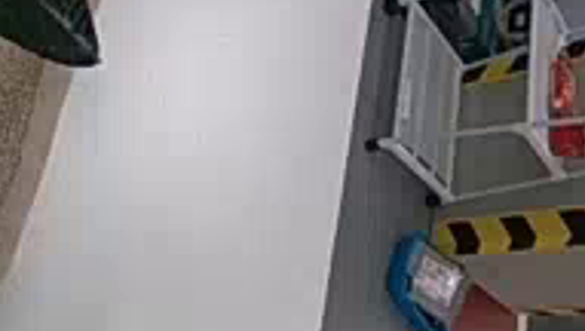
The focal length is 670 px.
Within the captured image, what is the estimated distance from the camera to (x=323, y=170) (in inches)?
15.34

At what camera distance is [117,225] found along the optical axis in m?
0.279

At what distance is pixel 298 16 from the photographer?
39.7 centimetres

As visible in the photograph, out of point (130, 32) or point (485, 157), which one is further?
point (485, 157)

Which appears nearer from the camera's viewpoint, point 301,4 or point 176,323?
point 176,323

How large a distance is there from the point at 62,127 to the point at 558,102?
1.807 metres

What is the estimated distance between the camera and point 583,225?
1906mm

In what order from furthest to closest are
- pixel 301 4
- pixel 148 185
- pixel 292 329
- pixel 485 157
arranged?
1. pixel 485 157
2. pixel 301 4
3. pixel 292 329
4. pixel 148 185

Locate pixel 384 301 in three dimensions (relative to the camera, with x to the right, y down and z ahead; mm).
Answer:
(274, 404, 1928)

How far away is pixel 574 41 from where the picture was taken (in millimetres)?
2212

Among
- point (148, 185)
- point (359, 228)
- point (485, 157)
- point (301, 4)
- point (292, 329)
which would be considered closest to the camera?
point (148, 185)

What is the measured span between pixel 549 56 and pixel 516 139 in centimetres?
30.3

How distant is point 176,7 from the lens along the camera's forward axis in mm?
326

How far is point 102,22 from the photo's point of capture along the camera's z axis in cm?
29.2

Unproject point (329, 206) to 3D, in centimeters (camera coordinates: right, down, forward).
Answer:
(2.2, 2.5, 38.8)

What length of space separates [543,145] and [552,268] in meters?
0.579

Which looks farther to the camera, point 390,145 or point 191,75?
point 390,145

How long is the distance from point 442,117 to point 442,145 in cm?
9.6

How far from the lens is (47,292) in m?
0.251

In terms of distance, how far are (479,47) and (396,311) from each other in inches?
42.96

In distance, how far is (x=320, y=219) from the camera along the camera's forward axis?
38.0cm

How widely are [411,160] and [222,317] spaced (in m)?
1.754

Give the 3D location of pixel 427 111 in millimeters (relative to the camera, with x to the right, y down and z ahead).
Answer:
(442, -172, 2158)
